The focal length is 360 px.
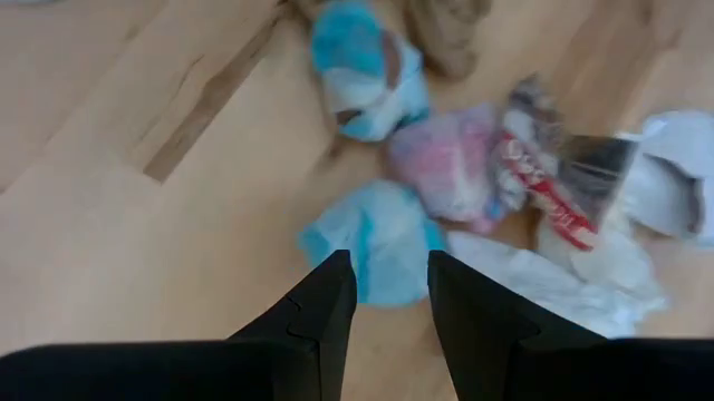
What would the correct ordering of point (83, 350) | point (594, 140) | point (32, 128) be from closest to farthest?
point (83, 350), point (32, 128), point (594, 140)

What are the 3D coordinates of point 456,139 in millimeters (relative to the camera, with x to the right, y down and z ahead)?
(40, -27, 148)

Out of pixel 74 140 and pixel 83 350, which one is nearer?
pixel 83 350

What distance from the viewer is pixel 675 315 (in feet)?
0.664

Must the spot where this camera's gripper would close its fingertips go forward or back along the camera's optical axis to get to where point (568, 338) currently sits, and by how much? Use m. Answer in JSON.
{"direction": "back", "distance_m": 0.054}

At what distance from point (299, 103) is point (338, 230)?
62mm

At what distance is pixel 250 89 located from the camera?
0.511 ft

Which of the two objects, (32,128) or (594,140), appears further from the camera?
(594,140)

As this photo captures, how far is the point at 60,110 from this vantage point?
14.0 centimetres

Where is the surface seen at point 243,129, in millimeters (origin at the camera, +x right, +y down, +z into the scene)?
(-49, -32, 155)

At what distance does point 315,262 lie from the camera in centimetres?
14.2

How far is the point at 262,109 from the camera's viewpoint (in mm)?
157

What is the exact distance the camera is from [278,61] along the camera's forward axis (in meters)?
0.159

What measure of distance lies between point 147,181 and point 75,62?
0.054 meters

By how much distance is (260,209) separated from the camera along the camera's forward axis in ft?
0.509

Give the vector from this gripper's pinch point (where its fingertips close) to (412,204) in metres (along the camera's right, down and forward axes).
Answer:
(0.011, -0.019, 0.037)

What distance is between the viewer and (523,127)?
0.505ft

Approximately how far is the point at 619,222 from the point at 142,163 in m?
0.213

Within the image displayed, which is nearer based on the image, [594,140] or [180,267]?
[180,267]

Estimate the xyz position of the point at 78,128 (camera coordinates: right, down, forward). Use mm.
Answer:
(-111, -30, 141)

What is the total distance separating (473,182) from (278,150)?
8.4cm

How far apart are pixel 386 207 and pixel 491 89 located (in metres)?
0.092

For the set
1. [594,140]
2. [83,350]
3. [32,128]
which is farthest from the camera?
[594,140]

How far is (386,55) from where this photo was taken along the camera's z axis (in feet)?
0.460

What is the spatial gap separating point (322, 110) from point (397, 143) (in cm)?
3.7

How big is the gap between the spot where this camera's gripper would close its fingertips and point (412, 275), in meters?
0.031

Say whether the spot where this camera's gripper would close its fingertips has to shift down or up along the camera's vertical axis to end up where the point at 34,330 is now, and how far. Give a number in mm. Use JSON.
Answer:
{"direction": "down", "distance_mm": 28}
